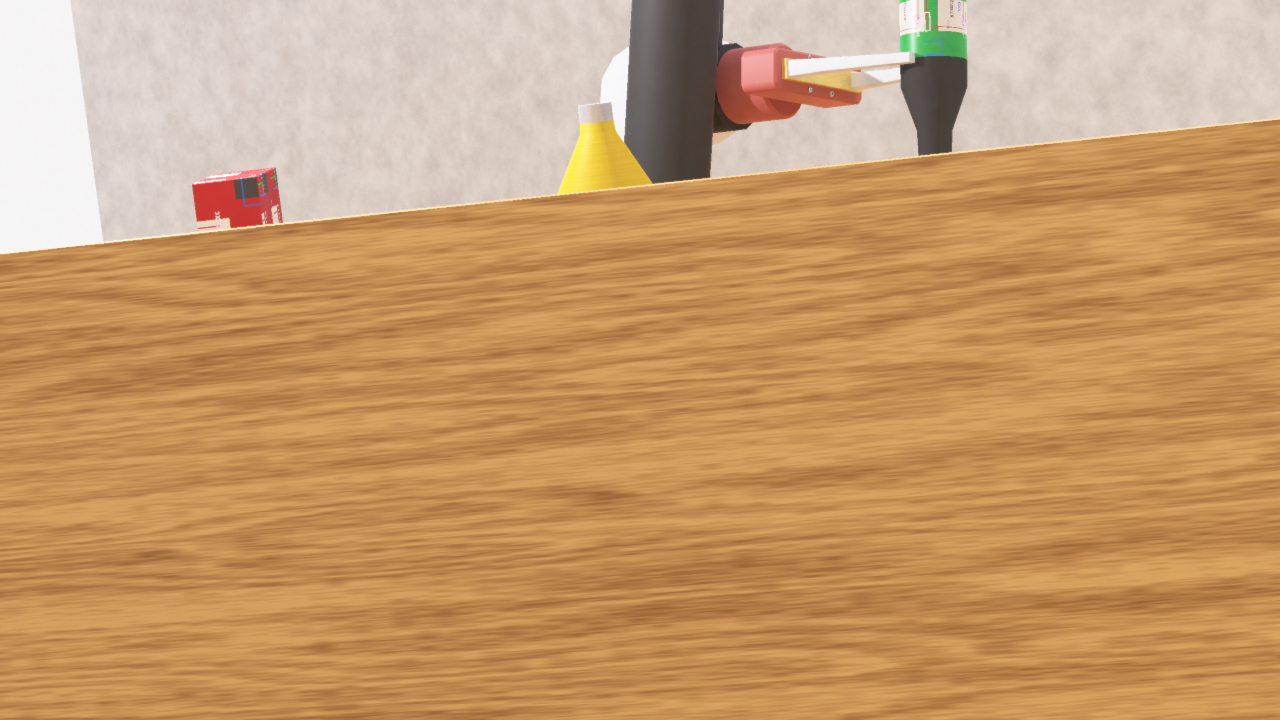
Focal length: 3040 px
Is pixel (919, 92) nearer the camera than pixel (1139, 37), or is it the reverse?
pixel (919, 92)
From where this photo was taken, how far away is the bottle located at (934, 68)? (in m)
about 2.69 m
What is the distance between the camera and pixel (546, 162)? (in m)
about 6.80 m
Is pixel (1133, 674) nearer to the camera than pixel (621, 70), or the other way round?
pixel (1133, 674)
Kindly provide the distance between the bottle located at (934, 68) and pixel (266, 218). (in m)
about 0.61 m
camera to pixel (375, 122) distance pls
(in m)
about 7.17 m
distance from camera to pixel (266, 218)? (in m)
about 2.69 m
